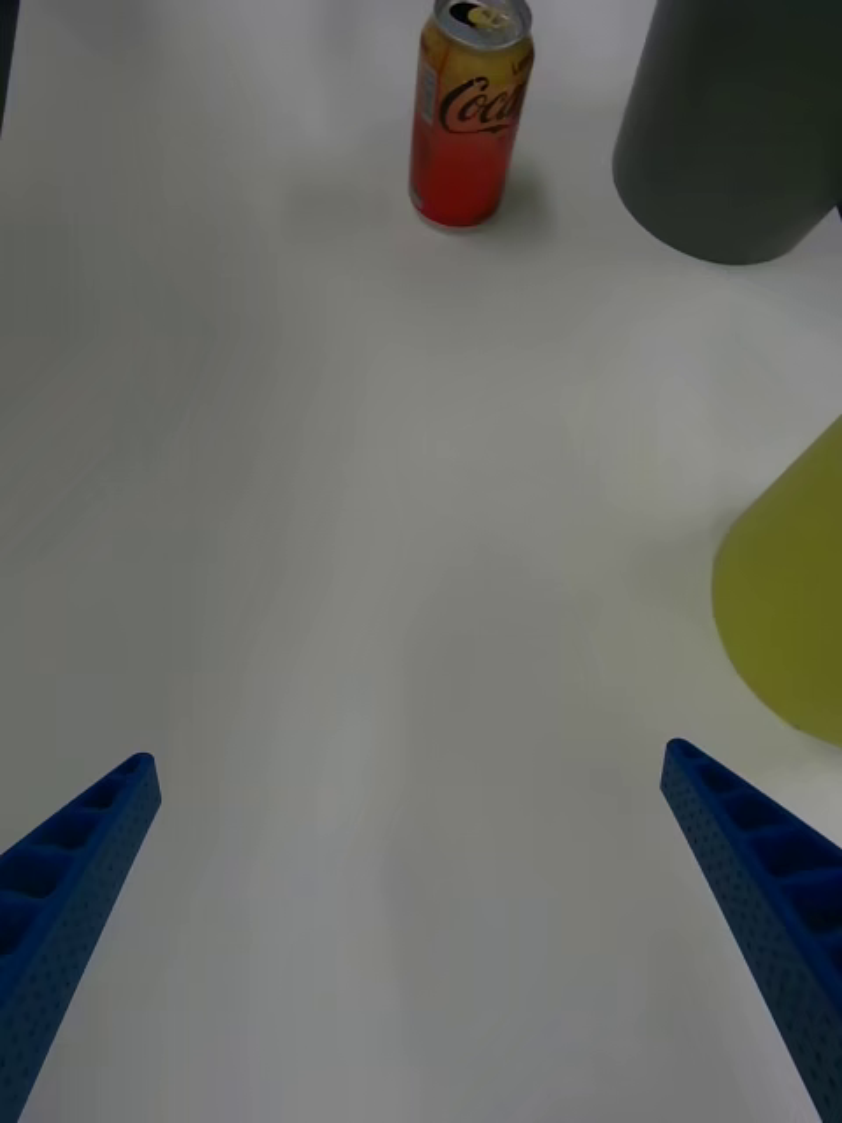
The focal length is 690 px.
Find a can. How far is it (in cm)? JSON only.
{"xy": [463, 109], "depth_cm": 37.2}
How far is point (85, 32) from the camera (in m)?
0.476
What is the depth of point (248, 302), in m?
0.413
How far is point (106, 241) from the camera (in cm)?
41.3
